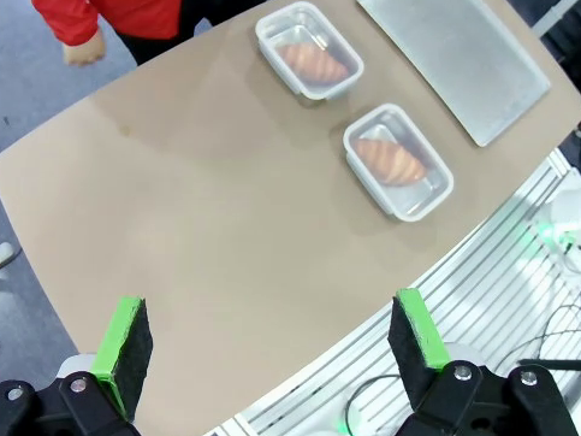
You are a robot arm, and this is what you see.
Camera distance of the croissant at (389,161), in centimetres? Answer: 71.5 centimetres
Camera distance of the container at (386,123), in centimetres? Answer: 75.6 centimetres
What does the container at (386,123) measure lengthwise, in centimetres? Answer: 19.5 centimetres
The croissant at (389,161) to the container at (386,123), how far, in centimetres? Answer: 8.2 centimetres
